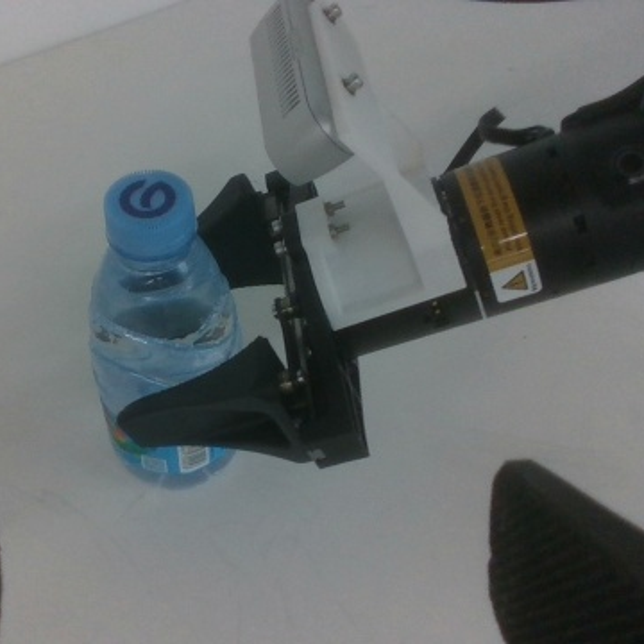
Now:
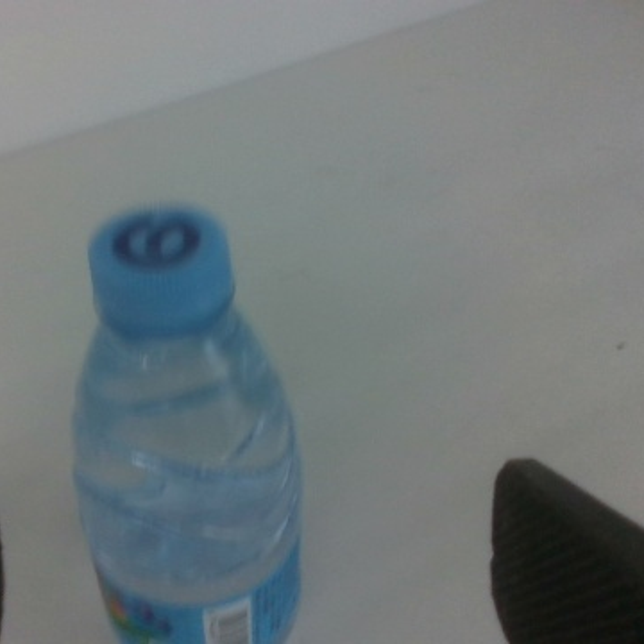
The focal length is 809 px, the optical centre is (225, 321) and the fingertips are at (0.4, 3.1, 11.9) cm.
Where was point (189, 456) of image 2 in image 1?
[168, 336]
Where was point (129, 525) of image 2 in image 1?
[128, 376]
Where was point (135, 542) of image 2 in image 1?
[131, 388]
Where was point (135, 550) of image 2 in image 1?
[131, 392]
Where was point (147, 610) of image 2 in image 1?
[138, 434]
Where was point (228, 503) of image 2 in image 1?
[192, 363]
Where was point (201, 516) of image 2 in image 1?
[175, 371]
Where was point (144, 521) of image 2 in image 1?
[138, 374]
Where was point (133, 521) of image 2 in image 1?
[131, 374]
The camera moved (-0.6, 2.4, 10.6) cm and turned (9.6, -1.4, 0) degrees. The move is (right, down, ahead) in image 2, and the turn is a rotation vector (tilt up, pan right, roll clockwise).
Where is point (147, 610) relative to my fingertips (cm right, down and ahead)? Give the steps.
In image 1: (138, 434)
Lens distortion: small
Corrected for the turn = (138, 434) rotated by (-9.6, 1.4, 0) degrees = (155, 576)
Disparity in y = 576 − 610 = -34 px
Pixels from centre = 576 − 321 = 255 px
Depth = (focal length × move down − pixels from centre × move ahead) / disparity = (809 × 2.4 − 255 × 10.6) / (-34) = (1941.6 − 2703) / (-34) = -761.4 / (-34) = 22.4 cm
Right of the camera = (x − centre x) × depth / focal length = (147 − 225) × 22.4 / 809 = -2.2 cm
Down from the camera = (y − centre y) × depth / focal length = (610 − 321) × 22.4 / 809 = 8.0 cm
From the fingertips = (right, down, depth) − fingertips = (-2.2, 8.0, 22.4) − (0.4, 3.1, 11.9) = (-2.6, 4.9, 10.5) cm
Between the fingers? no
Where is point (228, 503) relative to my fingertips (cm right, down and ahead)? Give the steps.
In image 1: (192, 363)
Lens distortion: small, but there's too little parallax to triangulate reliably
Estimated depth ≈ 22.5 cm
Right of the camera = (x − centre x) × depth / focal length = (228 − 225) × 22.5 / 809 = 0.1 cm
Down from the camera = (y − centre y) × depth / focal length = (503 − 321) × 22.5 / 809 = 5.1 cm
From the fingertips = (right, down, depth) − fingertips = (0.1, 5.1, 22.5) − (0.4, 3.1, 11.9) = (-0.3, 2.0, 10.6) cm
Between the fingers? no
